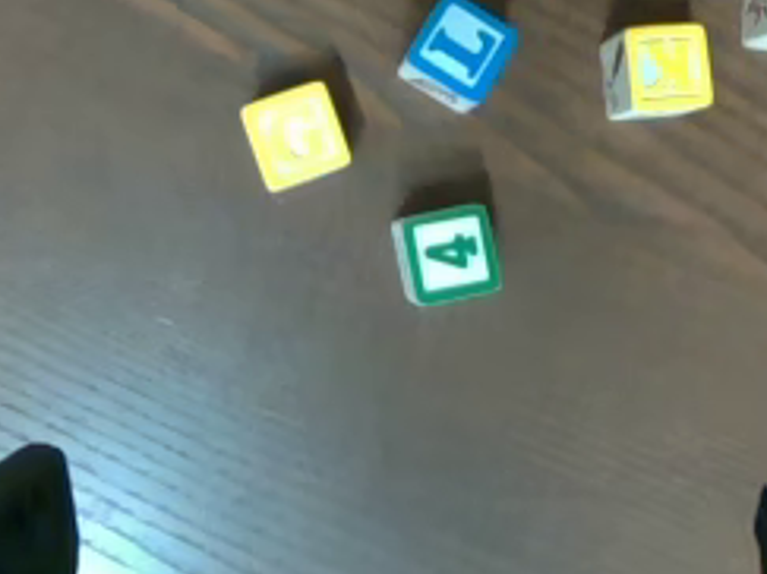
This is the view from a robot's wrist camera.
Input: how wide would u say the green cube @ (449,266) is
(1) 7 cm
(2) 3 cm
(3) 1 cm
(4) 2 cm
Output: (2) 3 cm
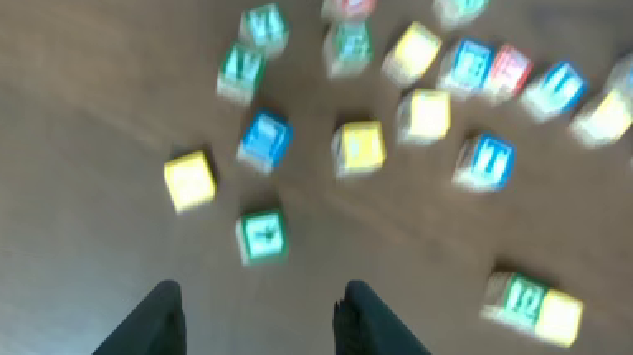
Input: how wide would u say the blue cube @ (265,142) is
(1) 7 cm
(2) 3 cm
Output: (2) 3 cm
